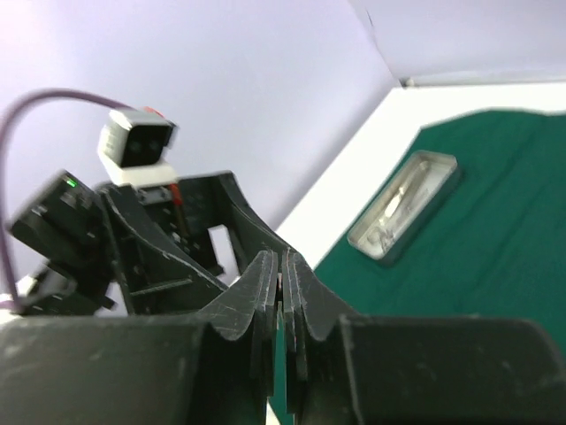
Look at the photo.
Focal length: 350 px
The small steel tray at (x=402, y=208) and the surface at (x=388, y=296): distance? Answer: 159 mm
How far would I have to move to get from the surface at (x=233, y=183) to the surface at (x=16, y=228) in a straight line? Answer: 187 mm
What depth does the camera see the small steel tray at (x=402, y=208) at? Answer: 580 mm
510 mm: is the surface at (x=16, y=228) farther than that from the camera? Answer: No
